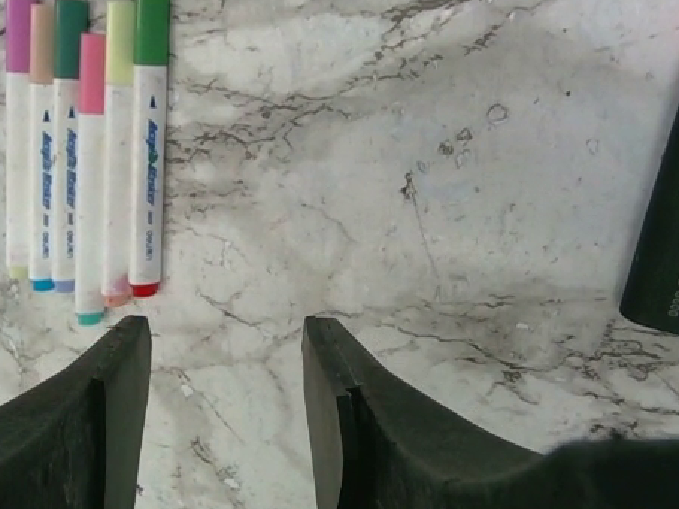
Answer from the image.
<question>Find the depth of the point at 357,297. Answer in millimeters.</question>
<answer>Roughly 237 mm from the viewpoint.</answer>
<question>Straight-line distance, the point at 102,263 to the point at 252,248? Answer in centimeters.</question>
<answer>My estimate is 6.6 cm.</answer>
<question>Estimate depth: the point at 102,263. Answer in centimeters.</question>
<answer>Looks like 25.8 cm.</answer>
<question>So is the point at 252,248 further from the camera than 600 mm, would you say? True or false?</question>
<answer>false</answer>
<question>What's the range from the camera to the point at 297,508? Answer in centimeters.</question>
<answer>27.0 cm from the camera.</answer>
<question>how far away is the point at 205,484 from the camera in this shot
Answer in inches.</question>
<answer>About 11.2 in.</answer>
